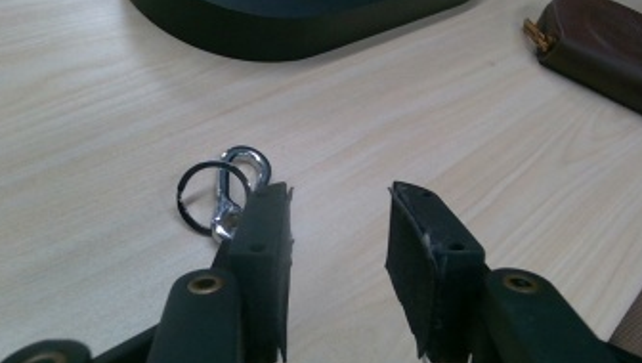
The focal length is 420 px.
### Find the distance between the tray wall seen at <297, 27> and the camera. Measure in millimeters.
213

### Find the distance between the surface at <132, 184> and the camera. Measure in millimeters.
166

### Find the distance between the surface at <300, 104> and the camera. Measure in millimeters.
217

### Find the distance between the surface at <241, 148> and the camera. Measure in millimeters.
188

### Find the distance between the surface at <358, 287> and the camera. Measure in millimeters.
172

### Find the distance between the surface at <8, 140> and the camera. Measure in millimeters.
160

